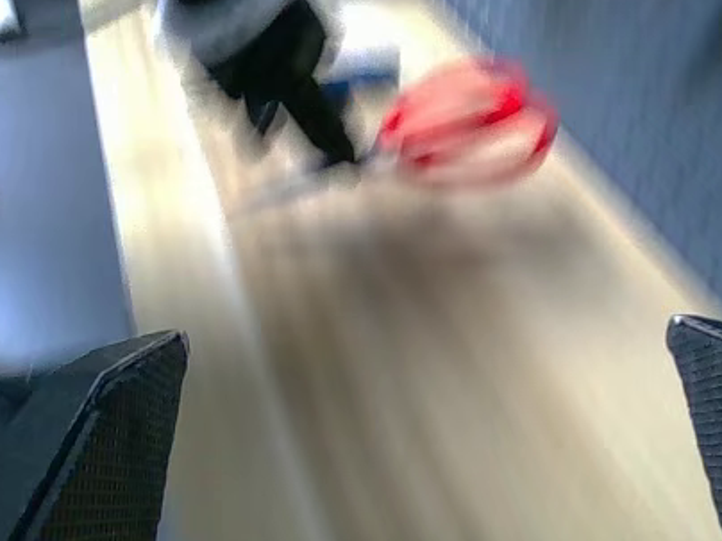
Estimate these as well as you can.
Q1. Need depth of the spot at pixel (315,181) from the camera.
A1. ~410 mm

Q2. depth check: the scissors at (470,118) vs the spot at pixel (100,499), which is farther
A2. the scissors at (470,118)

Q3. Quick one: depth of the spot at pixel (329,127)?
A3. ~403 mm

Q4. the camera and the spot at pixel (49,509) less than 100 mm apart? Return a boolean.
A4. true

